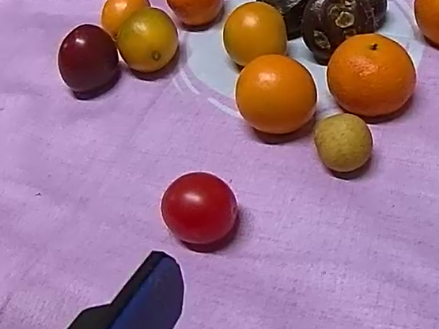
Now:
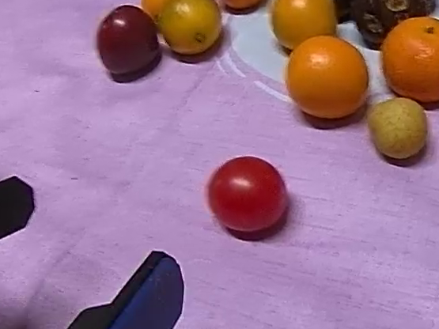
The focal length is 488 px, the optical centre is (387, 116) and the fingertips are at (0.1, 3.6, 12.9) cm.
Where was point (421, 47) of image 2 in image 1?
[364, 64]
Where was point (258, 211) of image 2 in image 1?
[209, 225]
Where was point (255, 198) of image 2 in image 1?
[206, 212]
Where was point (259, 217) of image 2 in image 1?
[210, 230]
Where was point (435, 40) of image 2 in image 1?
[378, 57]
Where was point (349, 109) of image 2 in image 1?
[297, 124]
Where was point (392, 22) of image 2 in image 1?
[340, 38]
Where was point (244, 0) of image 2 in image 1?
[199, 17]
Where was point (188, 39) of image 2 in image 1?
[145, 57]
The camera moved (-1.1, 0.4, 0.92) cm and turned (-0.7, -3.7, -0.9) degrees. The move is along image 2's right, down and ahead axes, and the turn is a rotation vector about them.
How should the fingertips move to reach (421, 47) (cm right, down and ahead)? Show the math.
Match in image 1: (364, 64)
Lens distortion: small
Without the rotation = (364, 64) rotated by (0.7, 3.7, 0.9) degrees = (396, 58)
Disparity in x = 396 − 421 = -25 px
Pixels from centre = 396 − 387 = 9 px
Depth = (focal length × move right − pixels from centre × move ahead) ÷ disparity = (488 × (-1.1) − 9 × 0.92) ÷ (-25) = (-536.8 − 8.28) ÷ (-25) = -545.08 ÷ (-25) = 21.8 cm
Right of the camera = (x − centre x) × depth ÷ focal length = (421 − 387) × 21.8 ÷ 488 = 1.5 cm
Down from the camera = (y − centre y) × depth ÷ focal length = (47 − 116) × 21.8 ÷ 488 = -3.1 cm
Offset = (right, down, depth) − fingertips = (1.5, -3.1, 21.8) − (0.1, 3.6, 12.9) = (1.4, -6.7, 8.9) cm
If I closed now, would that point be between the fingertips? no
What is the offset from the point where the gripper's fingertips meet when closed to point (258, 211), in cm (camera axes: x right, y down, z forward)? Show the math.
Match in image 1: (209, 225)
Lens distortion: too large to triangulate
Depth ≈ 17.0 cm
Right of the camera ≈ -4.7 cm
Down from the camera ≈ 3.5 cm
Offset = (right, down, depth) − fingertips = (-4.7, 3.5, 17.0) − (0.1, 3.6, 12.9) = (-4.8, -0.1, 4.1) cm
If I closed now, would that point be between the fingertips? no
